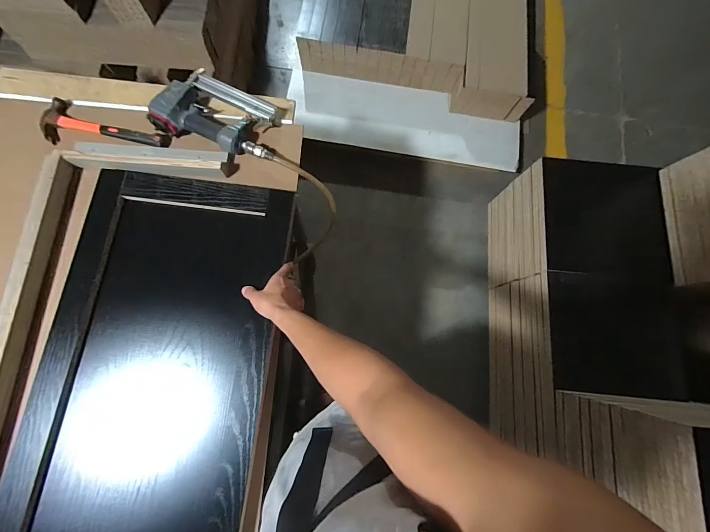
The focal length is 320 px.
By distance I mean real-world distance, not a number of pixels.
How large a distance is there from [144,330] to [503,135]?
1634mm

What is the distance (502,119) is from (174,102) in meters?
1.431

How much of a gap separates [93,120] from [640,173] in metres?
1.688

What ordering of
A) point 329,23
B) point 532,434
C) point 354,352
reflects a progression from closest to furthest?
1. point 354,352
2. point 532,434
3. point 329,23

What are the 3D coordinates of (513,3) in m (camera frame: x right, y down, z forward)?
(0.762, -1.260, 1.544)

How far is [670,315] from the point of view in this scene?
1054 mm

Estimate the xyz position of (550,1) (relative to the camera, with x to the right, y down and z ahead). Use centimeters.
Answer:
(120.3, -163.0, 198.2)

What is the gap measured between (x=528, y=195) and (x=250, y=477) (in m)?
1.184

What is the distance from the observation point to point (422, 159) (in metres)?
1.576

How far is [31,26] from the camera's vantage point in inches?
42.61

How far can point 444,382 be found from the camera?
1.374 m

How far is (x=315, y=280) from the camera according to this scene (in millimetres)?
1461

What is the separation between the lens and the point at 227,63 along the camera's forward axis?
131.8 cm

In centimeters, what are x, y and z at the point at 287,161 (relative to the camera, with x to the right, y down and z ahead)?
(-14.8, -22.9, 70.9)

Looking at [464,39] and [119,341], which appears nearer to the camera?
[119,341]

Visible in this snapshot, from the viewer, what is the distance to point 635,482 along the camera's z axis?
671 millimetres

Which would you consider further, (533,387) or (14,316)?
(533,387)

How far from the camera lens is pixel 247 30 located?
1.549 m

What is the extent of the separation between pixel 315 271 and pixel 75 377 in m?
0.951

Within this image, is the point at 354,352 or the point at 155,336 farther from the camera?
the point at 155,336

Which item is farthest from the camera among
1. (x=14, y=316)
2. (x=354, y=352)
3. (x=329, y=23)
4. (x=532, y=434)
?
(x=329, y=23)

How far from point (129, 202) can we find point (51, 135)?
245mm

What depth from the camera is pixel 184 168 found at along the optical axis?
0.674 m
